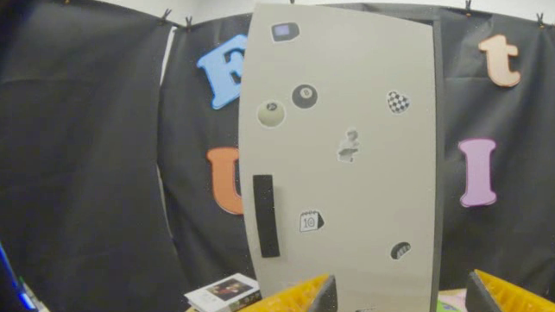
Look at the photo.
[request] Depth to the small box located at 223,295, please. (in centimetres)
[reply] 83.1 cm
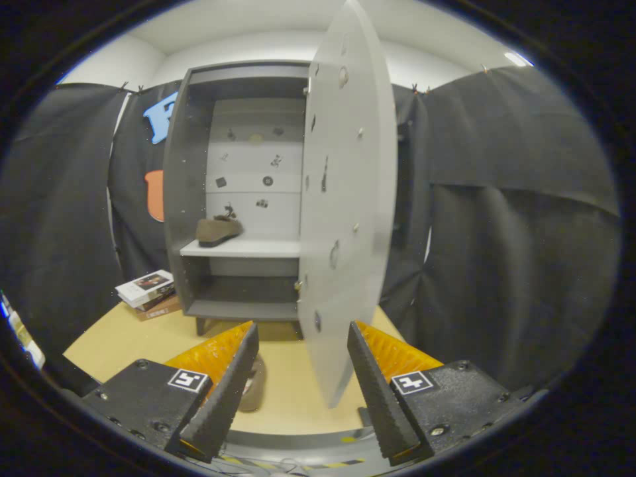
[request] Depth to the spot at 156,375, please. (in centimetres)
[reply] 5.3 cm
